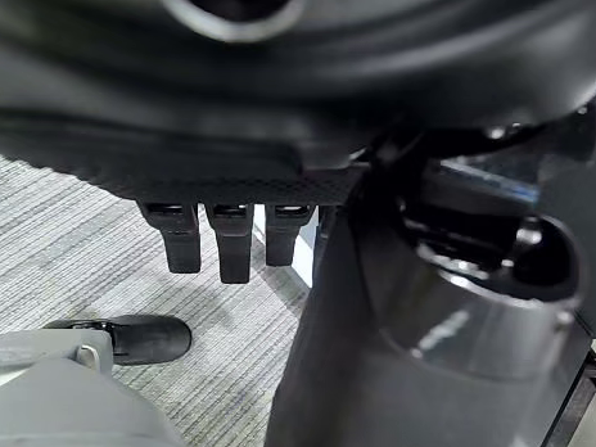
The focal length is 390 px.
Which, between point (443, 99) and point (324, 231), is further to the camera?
point (324, 231)

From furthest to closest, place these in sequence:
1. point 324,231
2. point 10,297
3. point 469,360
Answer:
point 10,297
point 324,231
point 469,360

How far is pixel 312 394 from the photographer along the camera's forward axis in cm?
6.5

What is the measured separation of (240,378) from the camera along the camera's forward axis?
601 millimetres

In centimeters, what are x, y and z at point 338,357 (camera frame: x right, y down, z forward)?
(0.6, 2.1, 6.0)

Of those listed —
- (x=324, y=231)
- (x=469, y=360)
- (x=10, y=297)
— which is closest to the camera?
(x=469, y=360)

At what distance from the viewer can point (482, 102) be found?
0.064 metres

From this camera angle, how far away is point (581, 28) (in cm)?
5.6

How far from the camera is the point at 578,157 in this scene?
7.5 cm

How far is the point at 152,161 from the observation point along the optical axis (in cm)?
7.1

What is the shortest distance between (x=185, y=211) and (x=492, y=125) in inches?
3.46

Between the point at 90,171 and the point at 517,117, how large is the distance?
7.6 cm

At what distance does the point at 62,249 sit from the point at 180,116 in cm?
60.6

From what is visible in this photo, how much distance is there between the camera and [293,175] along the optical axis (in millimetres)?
85

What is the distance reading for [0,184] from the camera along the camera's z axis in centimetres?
55.8

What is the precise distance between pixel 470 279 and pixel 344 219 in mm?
23

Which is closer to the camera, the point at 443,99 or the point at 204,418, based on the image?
the point at 443,99

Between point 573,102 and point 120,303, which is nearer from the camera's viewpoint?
point 573,102

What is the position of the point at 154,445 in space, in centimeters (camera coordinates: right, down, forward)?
(-4.2, 6.5, 10.8)

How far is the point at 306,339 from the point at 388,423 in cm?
2.2

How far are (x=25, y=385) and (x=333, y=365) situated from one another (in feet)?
0.409

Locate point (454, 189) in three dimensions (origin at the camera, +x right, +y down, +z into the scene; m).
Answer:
(0.028, -0.006, 0.071)

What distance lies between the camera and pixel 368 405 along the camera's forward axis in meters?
0.058
